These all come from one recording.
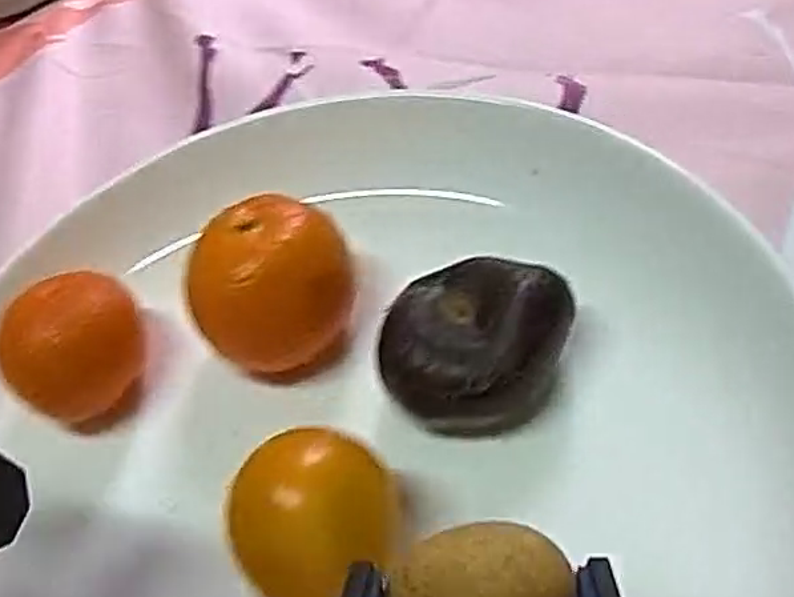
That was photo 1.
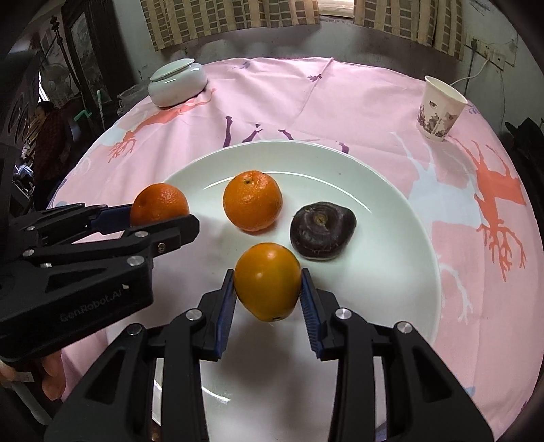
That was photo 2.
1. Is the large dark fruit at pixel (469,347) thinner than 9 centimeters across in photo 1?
yep
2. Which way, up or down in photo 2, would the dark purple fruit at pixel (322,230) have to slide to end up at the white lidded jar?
up
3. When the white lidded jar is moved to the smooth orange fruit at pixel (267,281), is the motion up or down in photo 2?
down
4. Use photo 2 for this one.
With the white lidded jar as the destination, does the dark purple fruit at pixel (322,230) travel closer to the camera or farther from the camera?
farther
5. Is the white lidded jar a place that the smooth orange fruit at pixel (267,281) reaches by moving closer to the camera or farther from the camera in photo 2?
farther
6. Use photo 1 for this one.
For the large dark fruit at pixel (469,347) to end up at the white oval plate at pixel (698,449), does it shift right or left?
right
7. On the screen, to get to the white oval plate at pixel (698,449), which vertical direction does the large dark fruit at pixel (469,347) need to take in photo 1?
down
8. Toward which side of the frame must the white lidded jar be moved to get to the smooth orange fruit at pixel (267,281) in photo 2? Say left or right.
right
